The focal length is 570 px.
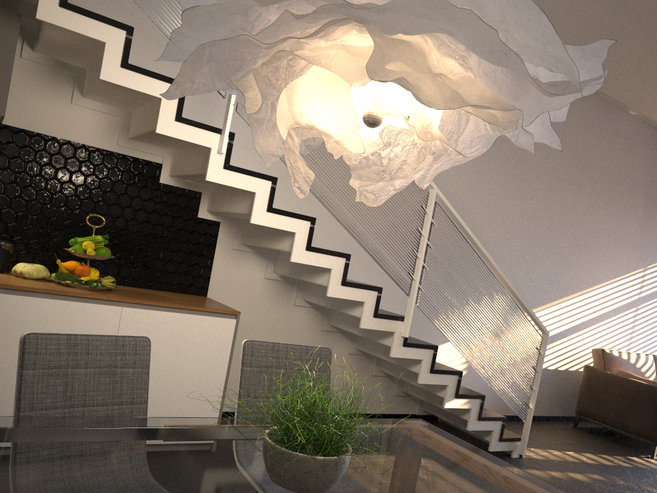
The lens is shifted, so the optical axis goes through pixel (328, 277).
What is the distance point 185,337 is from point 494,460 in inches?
76.9

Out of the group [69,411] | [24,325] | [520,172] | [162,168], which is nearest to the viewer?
[69,411]

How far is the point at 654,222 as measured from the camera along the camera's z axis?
6909mm

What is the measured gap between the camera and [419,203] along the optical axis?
12.1 ft

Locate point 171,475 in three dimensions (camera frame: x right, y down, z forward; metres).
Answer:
(-0.38, 0.48, 1.39)

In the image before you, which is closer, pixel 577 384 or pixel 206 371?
pixel 206 371

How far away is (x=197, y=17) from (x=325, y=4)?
0.33 meters

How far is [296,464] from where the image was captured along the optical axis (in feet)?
4.56

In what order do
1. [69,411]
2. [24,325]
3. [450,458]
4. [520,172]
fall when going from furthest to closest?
[520,172] → [24,325] → [450,458] → [69,411]

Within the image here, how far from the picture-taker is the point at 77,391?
181 cm

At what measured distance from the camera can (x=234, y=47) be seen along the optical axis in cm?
135

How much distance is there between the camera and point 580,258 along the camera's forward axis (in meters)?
6.23

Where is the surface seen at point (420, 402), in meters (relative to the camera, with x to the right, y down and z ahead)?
(0.84, 1.14, 5.19)

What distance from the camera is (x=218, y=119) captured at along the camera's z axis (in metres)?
3.88

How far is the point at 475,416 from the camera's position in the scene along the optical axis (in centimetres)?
431

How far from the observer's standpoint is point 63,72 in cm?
336

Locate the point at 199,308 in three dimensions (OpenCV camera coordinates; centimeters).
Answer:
(-76, 18, 334)

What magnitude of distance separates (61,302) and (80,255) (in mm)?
327

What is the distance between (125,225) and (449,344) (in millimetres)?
3114

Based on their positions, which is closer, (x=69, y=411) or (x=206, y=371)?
(x=69, y=411)

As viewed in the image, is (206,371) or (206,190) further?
(206,190)

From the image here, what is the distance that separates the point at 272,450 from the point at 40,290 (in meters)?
2.00

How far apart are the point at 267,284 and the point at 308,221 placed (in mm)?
1054
